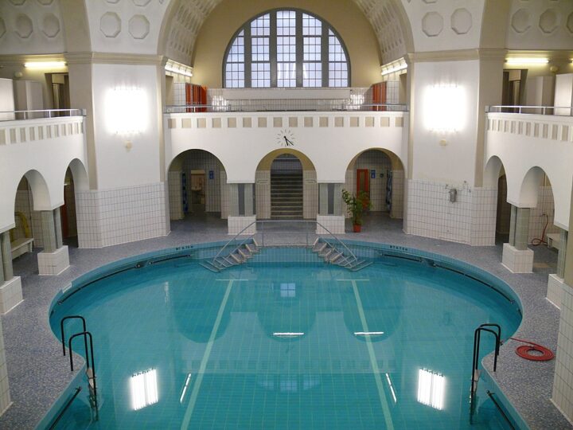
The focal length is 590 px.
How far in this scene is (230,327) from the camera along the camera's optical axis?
1380 cm

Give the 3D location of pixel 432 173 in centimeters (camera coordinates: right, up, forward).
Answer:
(498, 140, 2022)

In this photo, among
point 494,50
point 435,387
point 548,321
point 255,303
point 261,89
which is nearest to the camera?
point 435,387

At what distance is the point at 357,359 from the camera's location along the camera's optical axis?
12.1 metres

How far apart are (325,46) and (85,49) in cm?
1110

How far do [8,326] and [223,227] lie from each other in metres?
10.5

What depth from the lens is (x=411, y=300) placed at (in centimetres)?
1562

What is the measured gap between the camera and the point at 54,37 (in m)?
18.9

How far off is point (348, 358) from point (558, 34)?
1355 cm

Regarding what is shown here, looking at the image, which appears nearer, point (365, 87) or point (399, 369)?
point (399, 369)

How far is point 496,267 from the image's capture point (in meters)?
16.8

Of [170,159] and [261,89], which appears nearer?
[170,159]

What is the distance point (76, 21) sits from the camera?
18281mm

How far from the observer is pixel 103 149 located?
19.2 m

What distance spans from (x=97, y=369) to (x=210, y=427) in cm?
318

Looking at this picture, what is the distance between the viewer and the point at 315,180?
79.0 feet

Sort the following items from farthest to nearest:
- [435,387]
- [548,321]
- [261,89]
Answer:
[261,89] > [548,321] > [435,387]

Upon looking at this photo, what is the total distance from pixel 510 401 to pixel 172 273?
11.3 metres

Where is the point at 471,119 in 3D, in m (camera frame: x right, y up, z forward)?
(5.97, 3.07, 19.14)

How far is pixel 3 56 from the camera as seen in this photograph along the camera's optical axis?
19.8 meters

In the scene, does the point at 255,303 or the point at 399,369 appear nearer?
the point at 399,369

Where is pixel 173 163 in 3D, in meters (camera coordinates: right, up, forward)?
(-4.58, 2.07, 23.95)

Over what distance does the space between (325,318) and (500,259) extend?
6.39 meters
